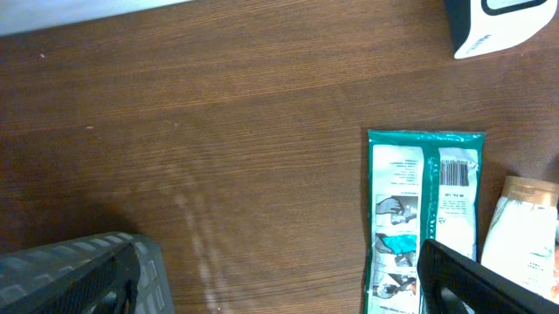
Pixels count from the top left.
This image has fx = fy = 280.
In the left-right direction, the bottle is displaced from the claw by 27.1cm right.
The sideways correction needed to align the end effector with the green packet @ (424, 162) is 17.6cm right.
The left-right offset of the barcode with respect to the end effector is 21.1cm right.
